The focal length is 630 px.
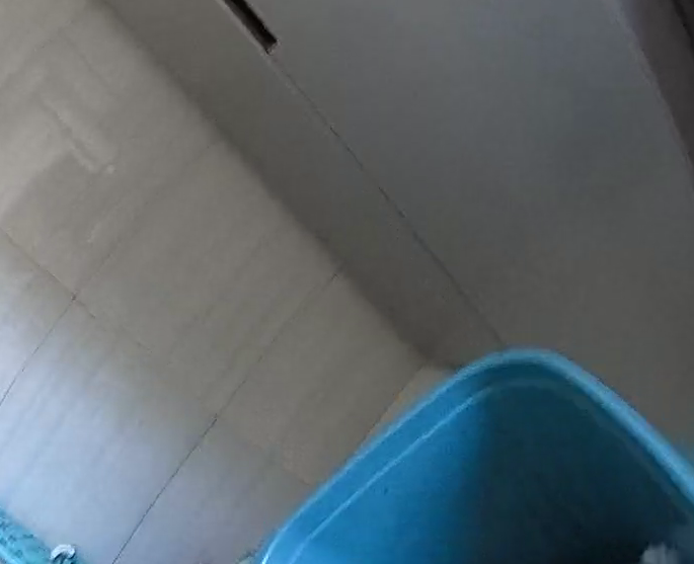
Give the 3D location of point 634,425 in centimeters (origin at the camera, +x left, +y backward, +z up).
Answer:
(-9.9, -19.4, -4.8)

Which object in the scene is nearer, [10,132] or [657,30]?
[657,30]

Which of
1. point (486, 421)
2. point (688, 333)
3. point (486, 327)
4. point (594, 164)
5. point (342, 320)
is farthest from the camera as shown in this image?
point (342, 320)

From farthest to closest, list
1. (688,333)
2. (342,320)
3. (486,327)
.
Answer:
(342,320) → (486,327) → (688,333)

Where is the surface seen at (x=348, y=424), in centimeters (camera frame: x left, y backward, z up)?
(0.0, -145.8, -33.7)

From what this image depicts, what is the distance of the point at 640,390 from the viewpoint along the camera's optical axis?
0.783 meters

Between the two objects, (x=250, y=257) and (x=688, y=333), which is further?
(x=250, y=257)

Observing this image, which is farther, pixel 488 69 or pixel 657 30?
pixel 488 69

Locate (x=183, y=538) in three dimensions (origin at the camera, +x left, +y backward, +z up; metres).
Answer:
(0.392, -1.300, -0.550)

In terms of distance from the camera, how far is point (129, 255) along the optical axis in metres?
1.206

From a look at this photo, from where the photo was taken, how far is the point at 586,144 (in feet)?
1.697

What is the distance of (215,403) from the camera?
131.4 cm

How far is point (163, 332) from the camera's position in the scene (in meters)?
1.252

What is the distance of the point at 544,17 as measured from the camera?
1.440 feet

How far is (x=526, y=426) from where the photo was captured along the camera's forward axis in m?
0.273

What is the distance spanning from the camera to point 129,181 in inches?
46.69

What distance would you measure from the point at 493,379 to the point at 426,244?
68.9 cm

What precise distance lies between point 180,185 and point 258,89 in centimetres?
36.6

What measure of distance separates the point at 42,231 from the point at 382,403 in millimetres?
886

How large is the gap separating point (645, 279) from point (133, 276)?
0.962 m

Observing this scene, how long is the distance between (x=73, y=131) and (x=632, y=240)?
1.024m

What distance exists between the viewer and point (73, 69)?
110.3 cm

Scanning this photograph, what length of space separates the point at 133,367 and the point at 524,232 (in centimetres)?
85.7
